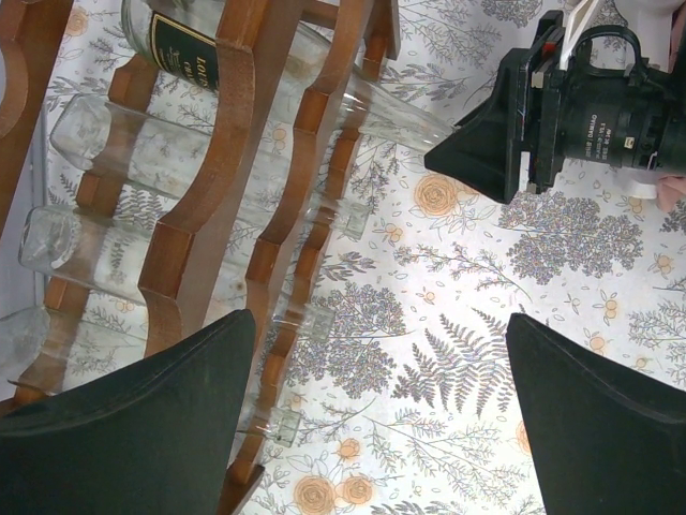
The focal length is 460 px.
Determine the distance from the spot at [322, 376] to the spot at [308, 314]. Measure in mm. 61 millimeters
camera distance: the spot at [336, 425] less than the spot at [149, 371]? no
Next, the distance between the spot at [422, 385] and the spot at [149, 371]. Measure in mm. 354 millimeters
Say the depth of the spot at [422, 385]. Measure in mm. 419 millimeters
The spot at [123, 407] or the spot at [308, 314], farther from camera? the spot at [308, 314]
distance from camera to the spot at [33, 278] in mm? 459 millimeters
